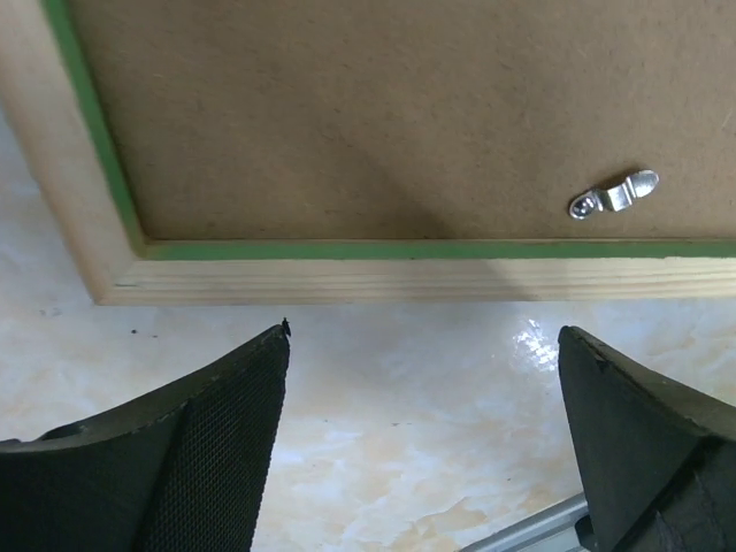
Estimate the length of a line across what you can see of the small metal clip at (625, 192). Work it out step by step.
True size: about 2.7 cm
Endpoints: (569, 213), (658, 180)
Size in the image = sqrt((658 - 569)^2 + (213 - 180)^2) = 95 px
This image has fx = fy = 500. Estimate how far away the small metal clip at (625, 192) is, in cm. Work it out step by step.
Distance = focal length * true size / size in the image = 500 * 2.7 / 95 = 14.2 cm
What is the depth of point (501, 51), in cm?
12.1
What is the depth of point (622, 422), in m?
0.100
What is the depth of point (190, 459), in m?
0.086
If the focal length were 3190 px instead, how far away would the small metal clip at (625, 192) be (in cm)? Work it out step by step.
Distance = focal length * true size / size in the image = 3190 * 2.7 / 95 = 90.7 cm
